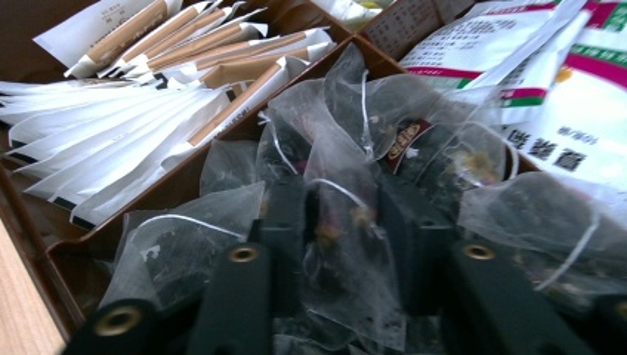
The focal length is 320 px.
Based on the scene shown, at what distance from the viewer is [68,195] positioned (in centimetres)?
10.6

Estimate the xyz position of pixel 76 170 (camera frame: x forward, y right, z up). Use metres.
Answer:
(0.109, -0.081, 0.002)

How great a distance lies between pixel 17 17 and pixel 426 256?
0.19 m

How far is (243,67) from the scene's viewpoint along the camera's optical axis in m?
0.12

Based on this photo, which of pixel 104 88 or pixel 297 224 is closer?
pixel 297 224

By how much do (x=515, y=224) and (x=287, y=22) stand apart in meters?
0.12

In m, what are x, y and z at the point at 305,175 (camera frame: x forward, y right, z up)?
(0.096, -0.002, 0.001)

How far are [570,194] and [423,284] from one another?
0.06 metres

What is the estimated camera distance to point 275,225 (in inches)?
2.74

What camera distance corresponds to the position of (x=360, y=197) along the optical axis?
85 millimetres

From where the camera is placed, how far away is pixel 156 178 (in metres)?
0.11

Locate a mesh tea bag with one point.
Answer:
(348, 244)

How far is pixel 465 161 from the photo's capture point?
9.9 centimetres

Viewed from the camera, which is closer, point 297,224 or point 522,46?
point 297,224

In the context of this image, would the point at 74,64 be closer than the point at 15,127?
No

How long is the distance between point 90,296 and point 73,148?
0.05 meters

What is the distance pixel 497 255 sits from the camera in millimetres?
63

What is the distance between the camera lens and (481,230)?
0.299 ft
